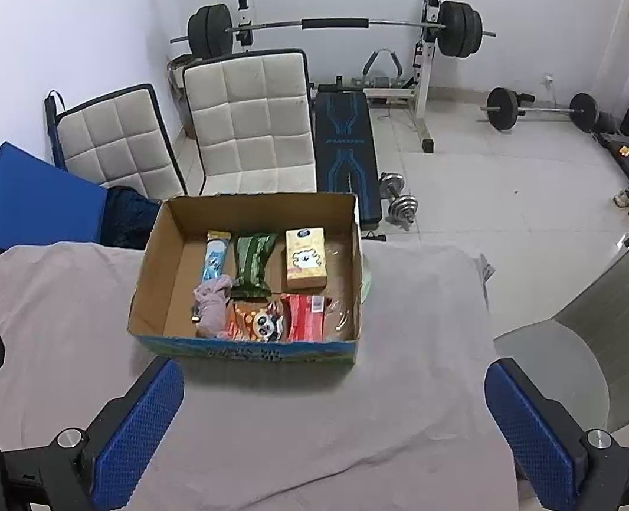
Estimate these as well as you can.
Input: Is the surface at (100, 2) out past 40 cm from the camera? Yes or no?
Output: yes
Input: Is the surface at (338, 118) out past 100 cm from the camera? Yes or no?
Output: yes
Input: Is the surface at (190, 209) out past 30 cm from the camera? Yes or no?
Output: yes
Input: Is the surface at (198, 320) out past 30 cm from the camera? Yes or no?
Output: yes
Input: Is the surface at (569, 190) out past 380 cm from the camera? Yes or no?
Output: no
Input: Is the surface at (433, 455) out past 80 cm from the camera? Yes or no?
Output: no
